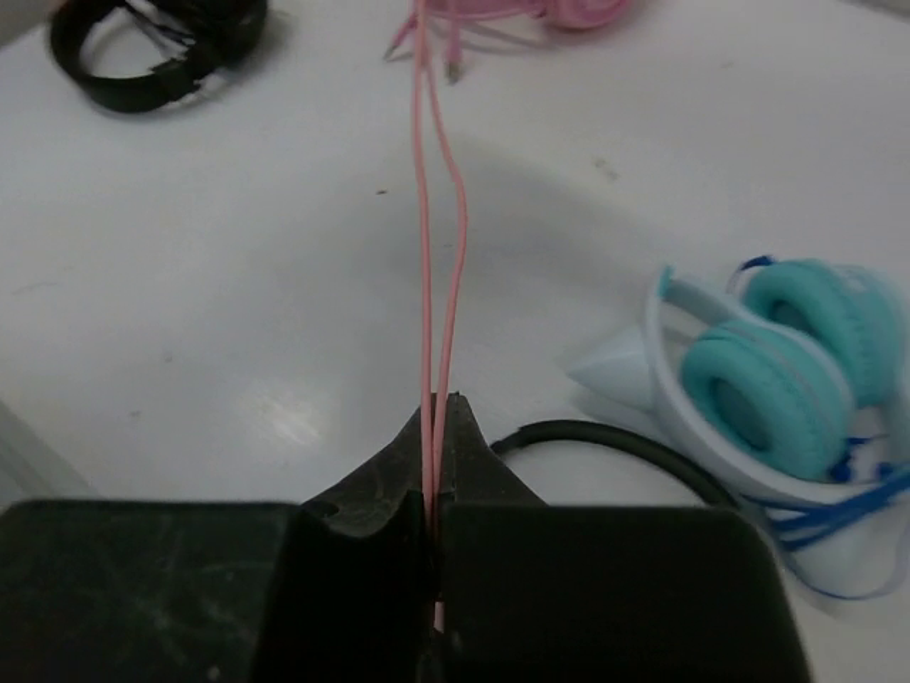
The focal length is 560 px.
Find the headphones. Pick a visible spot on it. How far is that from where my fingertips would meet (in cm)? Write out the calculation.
Where the fingertips would meet: at (445, 409), depth ≈ 14.9 cm
Headphones: at (213, 32), depth ≈ 45.1 cm
Forward = object depth - fingertip depth = 45.1 - 14.9 = 30.2 cm
Right of the fingertips ≈ -20.1 cm
Down from the fingertips ≈ -26.9 cm
Straight-line distance = sqrt(forward^2 + right^2 + down^2) = sqrt(30.2^2 + (-20.1)^2 + (-26.9)^2) = 45.2 cm
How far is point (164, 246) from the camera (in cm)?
40.4
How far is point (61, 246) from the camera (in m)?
0.41
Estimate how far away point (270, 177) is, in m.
0.43
